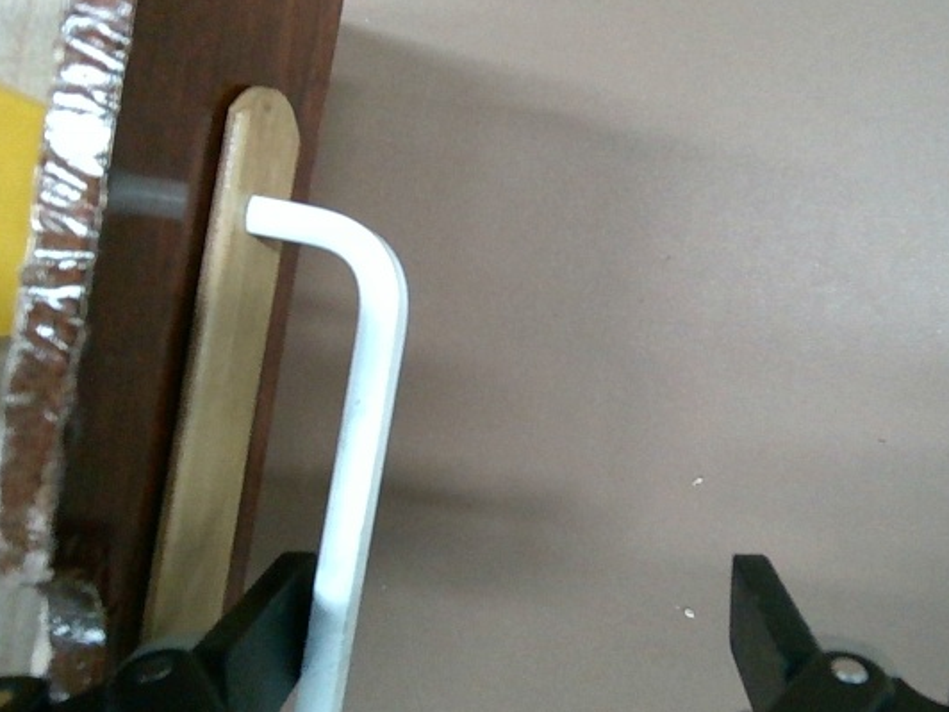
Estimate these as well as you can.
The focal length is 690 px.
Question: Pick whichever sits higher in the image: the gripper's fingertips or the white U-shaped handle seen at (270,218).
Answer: the white U-shaped handle seen at (270,218)

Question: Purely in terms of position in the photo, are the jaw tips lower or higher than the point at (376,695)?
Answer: higher

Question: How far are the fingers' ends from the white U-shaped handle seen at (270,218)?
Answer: 10.1 centimetres

